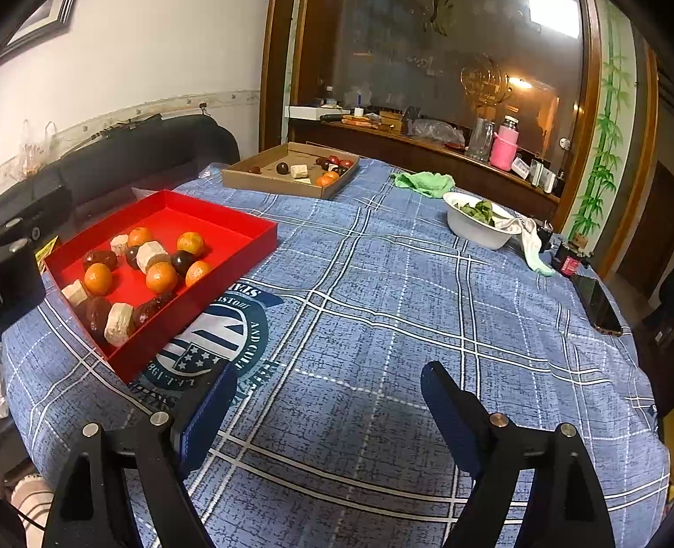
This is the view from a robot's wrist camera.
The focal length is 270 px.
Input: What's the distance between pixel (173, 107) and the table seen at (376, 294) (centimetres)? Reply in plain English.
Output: My estimate is 148.5 cm.
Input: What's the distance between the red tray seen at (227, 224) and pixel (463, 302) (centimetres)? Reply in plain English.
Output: My estimate is 31.3 cm.
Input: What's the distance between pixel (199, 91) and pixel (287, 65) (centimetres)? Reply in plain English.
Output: My estimate is 50.9 cm.
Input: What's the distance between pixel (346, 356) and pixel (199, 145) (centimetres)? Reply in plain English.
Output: My estimate is 130.0 cm.
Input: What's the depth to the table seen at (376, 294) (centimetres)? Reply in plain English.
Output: 27.6 cm from the camera.
